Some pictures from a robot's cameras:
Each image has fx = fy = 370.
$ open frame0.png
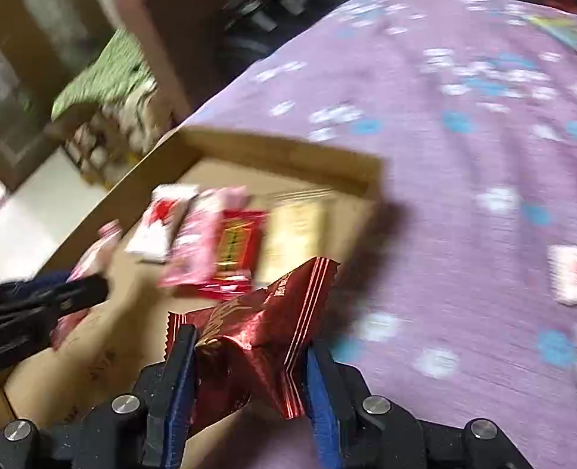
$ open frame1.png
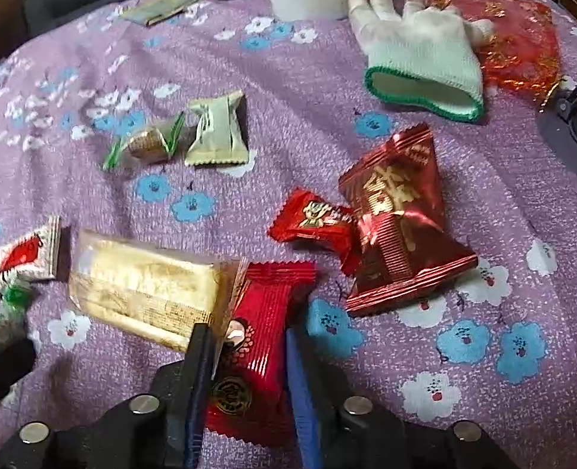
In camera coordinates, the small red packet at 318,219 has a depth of 5.8in.
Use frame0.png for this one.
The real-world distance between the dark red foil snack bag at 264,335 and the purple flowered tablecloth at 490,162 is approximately 8.9in.
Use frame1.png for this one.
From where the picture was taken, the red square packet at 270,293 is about 5.0in away.
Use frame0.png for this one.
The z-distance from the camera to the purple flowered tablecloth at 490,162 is 9.6in.
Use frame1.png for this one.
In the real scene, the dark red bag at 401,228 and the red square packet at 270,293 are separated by 2.0in, point to point.
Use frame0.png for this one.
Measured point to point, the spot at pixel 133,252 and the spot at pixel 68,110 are 73.1in apart.
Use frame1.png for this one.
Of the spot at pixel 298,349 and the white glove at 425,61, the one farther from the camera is the white glove at 425,61.
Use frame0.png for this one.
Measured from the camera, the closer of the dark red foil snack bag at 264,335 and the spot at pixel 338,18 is the dark red foil snack bag at 264,335.
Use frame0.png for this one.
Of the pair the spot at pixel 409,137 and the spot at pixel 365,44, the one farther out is the spot at pixel 365,44.
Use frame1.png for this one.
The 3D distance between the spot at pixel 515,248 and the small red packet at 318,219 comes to 3.5in.
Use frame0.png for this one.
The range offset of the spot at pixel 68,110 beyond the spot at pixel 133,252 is 53.9in.
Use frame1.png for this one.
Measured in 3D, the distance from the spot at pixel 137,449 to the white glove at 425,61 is 9.0in.
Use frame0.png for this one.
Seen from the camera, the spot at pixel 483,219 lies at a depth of 8.6in.
